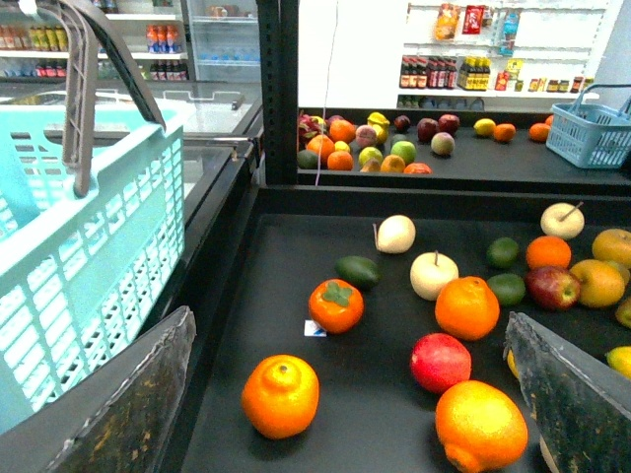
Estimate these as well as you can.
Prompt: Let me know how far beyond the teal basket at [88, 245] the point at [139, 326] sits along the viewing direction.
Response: approximately 112 millimeters

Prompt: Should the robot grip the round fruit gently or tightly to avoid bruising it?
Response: Gently

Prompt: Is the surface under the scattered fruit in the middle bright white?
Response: Black

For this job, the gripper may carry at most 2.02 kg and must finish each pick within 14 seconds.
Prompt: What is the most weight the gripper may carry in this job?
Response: The gripper may carry at most 2.02 kg.

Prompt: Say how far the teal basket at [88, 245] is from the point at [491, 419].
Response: approximately 424 millimeters

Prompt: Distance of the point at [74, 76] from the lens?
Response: approximately 235 millimeters

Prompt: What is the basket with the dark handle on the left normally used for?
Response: Carrying shopping

